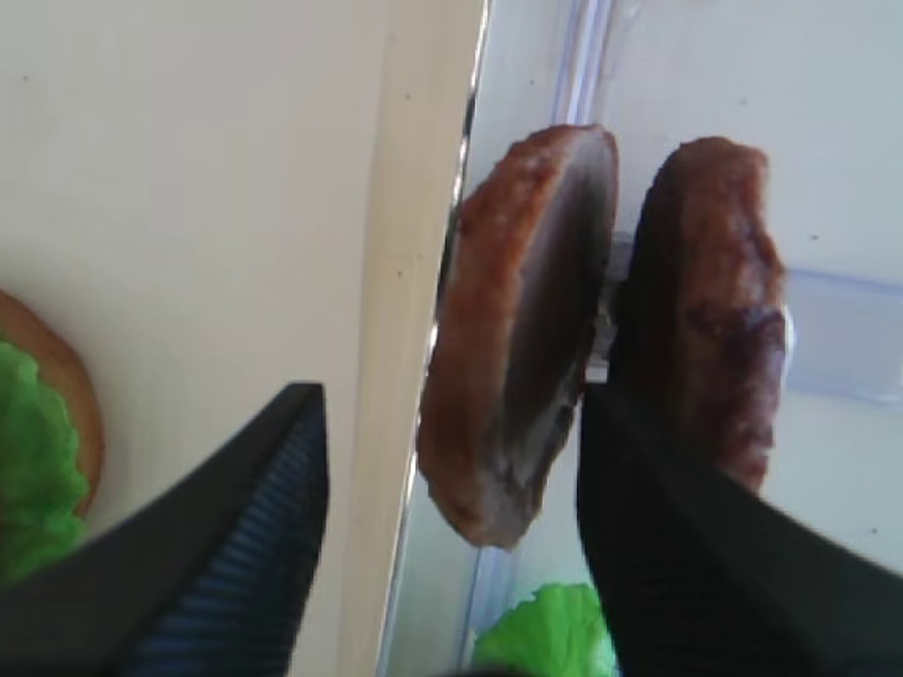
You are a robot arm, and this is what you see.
Quick sanity check: is the tray at <866, 336> closer than 3.1 inches to the end effector tips?
=> No
